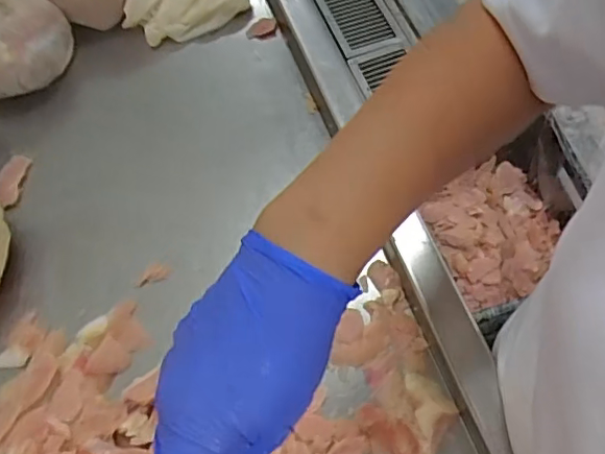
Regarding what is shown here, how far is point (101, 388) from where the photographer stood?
1.892 feet

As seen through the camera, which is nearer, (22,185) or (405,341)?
(405,341)

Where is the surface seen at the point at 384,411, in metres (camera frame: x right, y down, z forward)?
(0.072, 0.157, 0.517)

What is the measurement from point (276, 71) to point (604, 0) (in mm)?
490

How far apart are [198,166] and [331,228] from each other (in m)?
0.428

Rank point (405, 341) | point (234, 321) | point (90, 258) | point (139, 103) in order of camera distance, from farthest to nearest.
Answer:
point (139, 103)
point (90, 258)
point (405, 341)
point (234, 321)

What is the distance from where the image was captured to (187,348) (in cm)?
29.6

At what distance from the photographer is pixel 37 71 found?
705 mm

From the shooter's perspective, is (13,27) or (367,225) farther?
(13,27)

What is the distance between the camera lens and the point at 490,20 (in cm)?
31.9

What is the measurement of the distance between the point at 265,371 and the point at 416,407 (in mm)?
284

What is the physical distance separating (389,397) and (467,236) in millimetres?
548

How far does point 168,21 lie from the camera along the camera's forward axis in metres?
0.747

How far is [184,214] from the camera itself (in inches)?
26.29

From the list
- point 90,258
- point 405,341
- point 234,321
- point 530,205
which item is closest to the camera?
point 234,321

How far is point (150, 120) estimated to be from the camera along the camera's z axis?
2.342 ft

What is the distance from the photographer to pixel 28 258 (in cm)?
64.9

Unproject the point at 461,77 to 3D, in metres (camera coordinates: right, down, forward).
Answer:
(0.089, -0.084, 0.317)

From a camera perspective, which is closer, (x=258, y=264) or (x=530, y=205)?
(x=258, y=264)

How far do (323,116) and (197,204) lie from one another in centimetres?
16.9

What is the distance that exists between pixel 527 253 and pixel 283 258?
905 millimetres

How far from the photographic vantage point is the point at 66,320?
62.2cm

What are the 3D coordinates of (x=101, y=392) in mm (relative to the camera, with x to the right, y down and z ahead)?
(-177, 147, 575)
